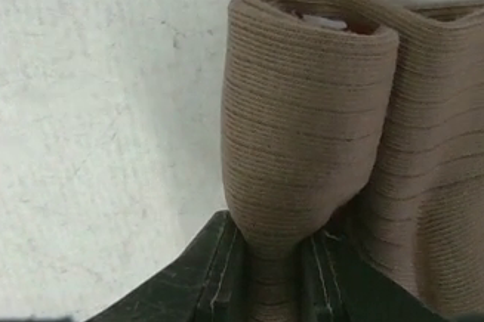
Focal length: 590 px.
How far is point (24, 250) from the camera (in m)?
0.19
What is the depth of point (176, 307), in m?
0.09
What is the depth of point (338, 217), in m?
0.13
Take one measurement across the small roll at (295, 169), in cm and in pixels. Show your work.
True size ≈ 3.1 cm
Opposite edges: (223, 164), (369, 175)
Apparent size = √((369 − 223)² + (175 − 164)²) = 146 px
